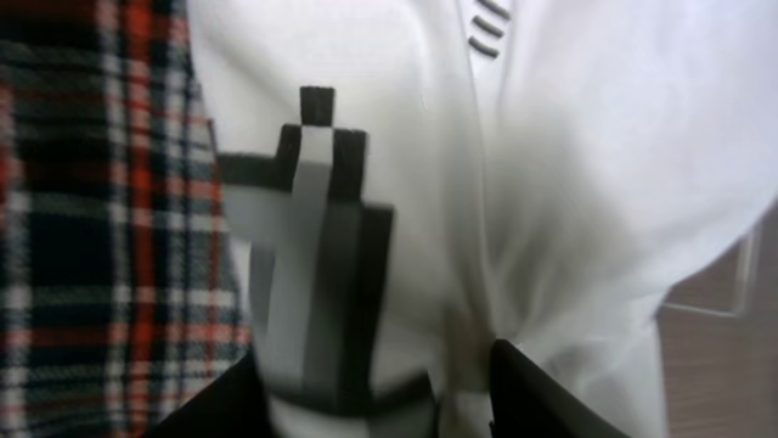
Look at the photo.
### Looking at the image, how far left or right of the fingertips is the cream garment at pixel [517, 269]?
That's 4.2cm to the right.

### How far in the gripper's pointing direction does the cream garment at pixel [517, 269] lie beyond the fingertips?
Close to 3.6cm.

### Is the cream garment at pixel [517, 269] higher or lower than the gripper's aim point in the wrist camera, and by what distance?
Moving 0.2cm up aligns it.

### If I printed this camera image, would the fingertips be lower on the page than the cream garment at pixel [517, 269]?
Yes.

